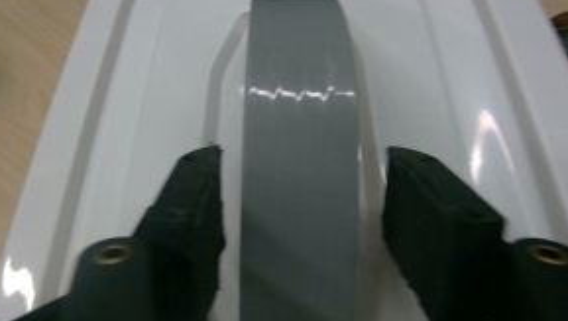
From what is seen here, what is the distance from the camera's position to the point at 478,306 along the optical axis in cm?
7.6

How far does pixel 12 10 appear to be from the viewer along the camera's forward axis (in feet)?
1.322

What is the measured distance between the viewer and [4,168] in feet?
1.019

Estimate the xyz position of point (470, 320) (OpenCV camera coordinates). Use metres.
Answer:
(0.033, 0.028, 0.077)

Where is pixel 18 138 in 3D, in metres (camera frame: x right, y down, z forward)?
(-0.207, -0.017, 0.323)

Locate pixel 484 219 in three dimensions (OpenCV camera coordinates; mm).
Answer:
(33, 10, 72)

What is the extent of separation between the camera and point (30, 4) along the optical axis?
15.86 inches

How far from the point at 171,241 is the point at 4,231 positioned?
277mm

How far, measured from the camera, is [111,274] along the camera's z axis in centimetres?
6.2

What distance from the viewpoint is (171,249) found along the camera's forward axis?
0.071 meters

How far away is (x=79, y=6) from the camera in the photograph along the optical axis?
0.388m

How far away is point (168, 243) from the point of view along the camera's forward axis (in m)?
0.071

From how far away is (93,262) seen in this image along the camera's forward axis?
0.064 metres
